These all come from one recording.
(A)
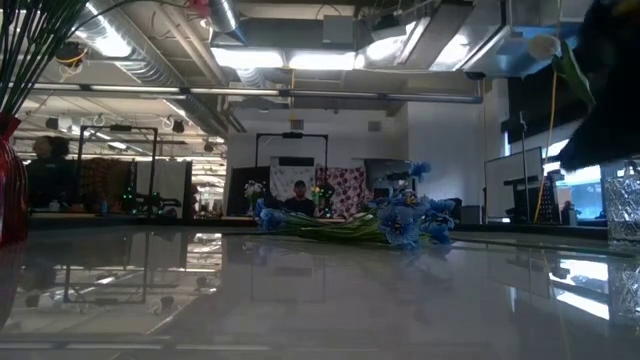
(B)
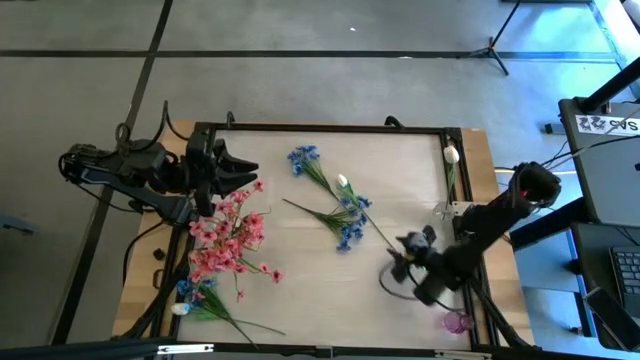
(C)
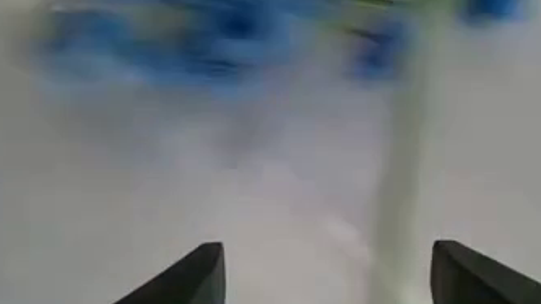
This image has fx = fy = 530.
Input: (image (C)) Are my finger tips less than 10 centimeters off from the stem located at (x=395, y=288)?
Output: yes
